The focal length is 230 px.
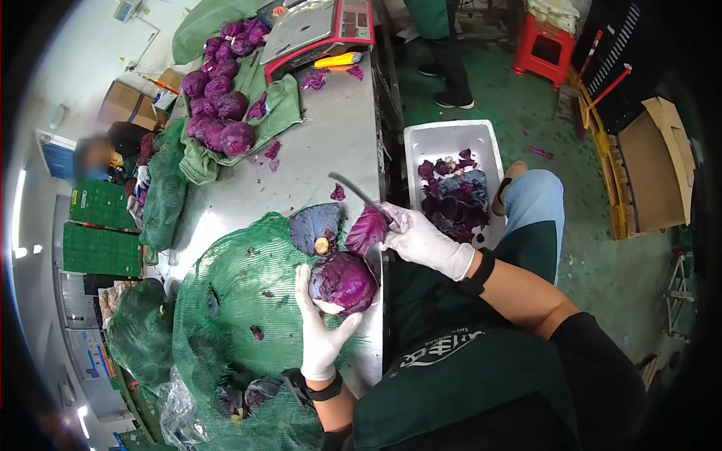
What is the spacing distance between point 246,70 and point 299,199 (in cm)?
61.2

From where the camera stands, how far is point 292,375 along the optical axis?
0.318 m

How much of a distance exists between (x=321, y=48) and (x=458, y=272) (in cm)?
58.0

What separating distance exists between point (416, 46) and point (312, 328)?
180.5 cm

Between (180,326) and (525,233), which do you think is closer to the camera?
(525,233)

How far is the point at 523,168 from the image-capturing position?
0.699 metres

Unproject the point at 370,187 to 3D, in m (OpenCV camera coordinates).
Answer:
(0.024, -0.062, 0.430)

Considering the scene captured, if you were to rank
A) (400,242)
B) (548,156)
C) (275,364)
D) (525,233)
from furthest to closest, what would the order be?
(548,156)
(275,364)
(525,233)
(400,242)

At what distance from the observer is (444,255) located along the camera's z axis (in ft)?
0.934

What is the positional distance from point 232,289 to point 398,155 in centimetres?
89.4

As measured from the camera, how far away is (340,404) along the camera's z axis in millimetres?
294

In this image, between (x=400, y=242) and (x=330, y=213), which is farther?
(x=330, y=213)

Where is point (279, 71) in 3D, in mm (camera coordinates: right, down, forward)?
(-223, -426, 532)

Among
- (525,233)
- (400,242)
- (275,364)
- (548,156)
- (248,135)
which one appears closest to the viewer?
(400,242)

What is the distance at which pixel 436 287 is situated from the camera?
47.0 cm

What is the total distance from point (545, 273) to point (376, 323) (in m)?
0.359

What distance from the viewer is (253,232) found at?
1.525 feet

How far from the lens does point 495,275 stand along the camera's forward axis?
269 mm

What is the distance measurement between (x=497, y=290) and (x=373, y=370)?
0.279m

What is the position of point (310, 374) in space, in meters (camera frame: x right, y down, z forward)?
(-0.072, 0.235, 0.293)

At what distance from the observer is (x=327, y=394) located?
284 millimetres

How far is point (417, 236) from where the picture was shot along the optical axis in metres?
0.301
